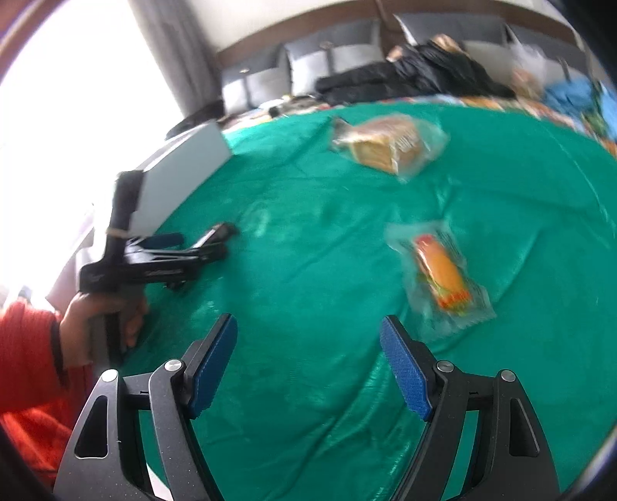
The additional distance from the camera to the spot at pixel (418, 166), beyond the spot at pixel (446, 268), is 91 millimetres.
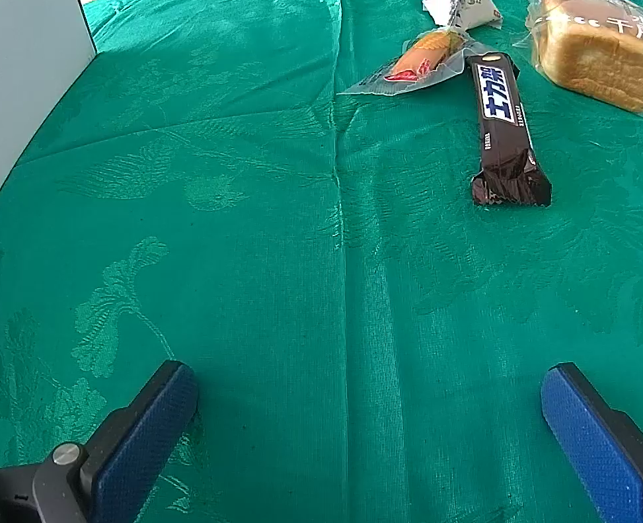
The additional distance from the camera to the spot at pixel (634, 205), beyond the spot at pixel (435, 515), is 50 millimetres.
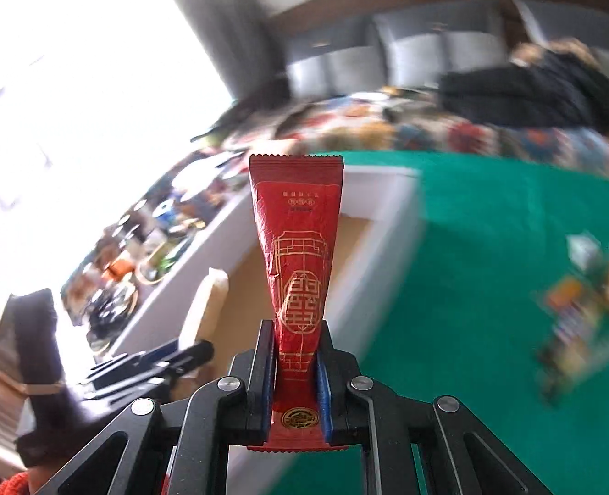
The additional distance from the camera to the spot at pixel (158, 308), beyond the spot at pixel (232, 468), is 227 millimetres.
